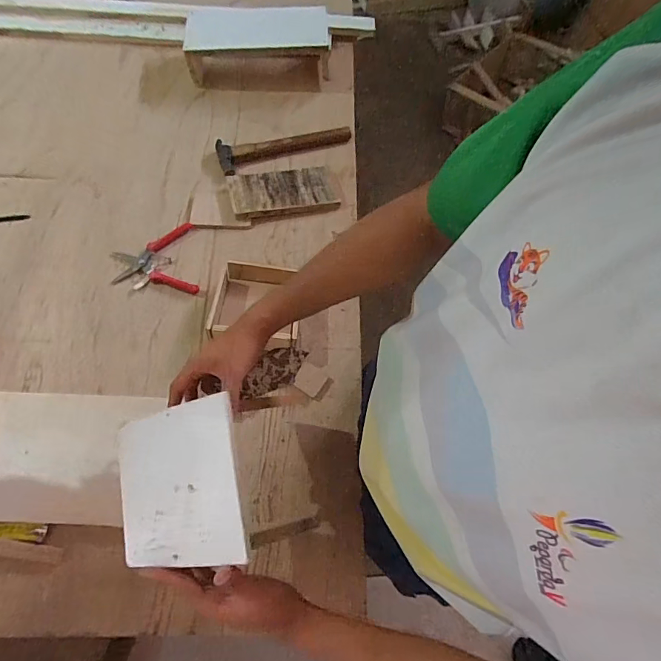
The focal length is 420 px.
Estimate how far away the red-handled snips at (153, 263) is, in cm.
78.7
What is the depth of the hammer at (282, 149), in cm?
90.9
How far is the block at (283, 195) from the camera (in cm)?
84.7
